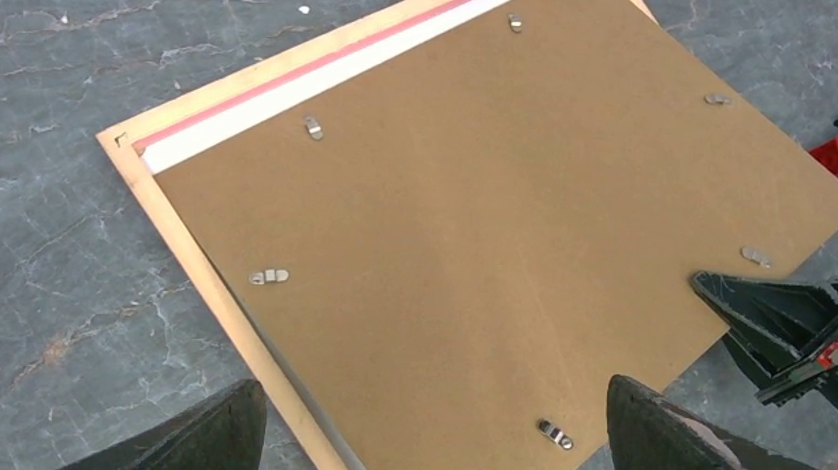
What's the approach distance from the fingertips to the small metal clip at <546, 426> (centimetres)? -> 8.8
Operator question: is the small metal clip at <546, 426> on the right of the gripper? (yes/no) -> Yes.
